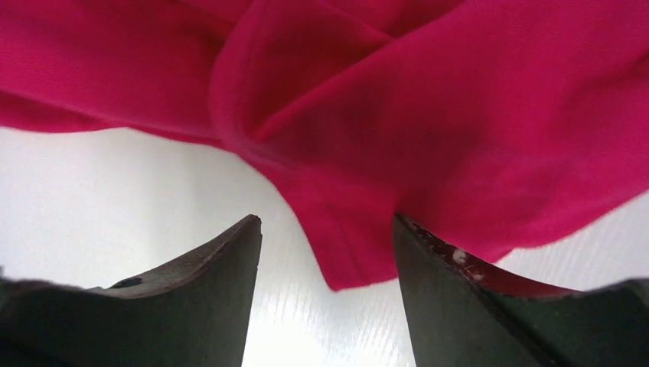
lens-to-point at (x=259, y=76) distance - 128 mm.
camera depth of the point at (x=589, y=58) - 123 mm.
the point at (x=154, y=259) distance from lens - 184 mm.
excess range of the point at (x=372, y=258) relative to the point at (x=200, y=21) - 38 mm.
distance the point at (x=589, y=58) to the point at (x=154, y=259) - 224 mm.
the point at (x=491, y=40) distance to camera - 119 mm.
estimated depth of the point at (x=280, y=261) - 178 mm.
